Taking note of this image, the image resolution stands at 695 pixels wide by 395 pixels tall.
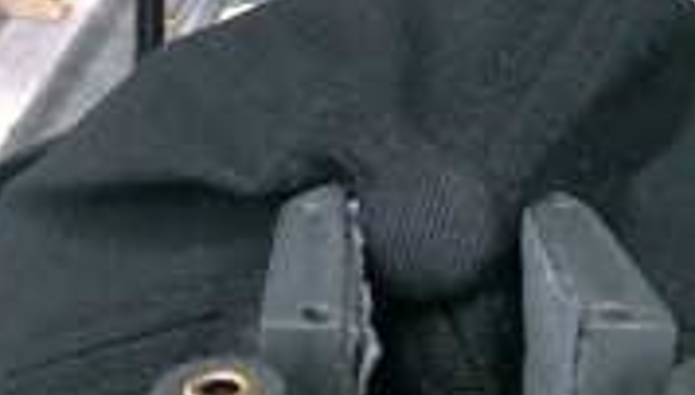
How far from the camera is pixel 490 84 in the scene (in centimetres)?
13.6

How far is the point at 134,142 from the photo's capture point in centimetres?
14.4

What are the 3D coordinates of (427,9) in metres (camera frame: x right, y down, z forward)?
(0.015, -0.034, 0.154)

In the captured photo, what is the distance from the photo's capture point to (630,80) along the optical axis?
0.139 m

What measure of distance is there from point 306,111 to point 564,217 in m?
0.049

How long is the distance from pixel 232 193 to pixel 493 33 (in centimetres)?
5.4

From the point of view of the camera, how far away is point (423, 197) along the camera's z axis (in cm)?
11.4

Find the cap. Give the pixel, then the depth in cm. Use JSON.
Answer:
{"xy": [493, 56], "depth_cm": 14.1}

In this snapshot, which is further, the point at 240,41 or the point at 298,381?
the point at 240,41

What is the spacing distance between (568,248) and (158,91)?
0.301 ft

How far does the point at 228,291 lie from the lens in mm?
117

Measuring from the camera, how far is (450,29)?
149mm

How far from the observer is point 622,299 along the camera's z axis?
82mm

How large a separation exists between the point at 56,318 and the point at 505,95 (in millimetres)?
76

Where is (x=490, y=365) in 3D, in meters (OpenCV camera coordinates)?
(0.018, 0.021, 0.108)

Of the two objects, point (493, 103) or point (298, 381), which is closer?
point (298, 381)

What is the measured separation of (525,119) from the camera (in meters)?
0.128

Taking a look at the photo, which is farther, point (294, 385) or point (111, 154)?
point (111, 154)
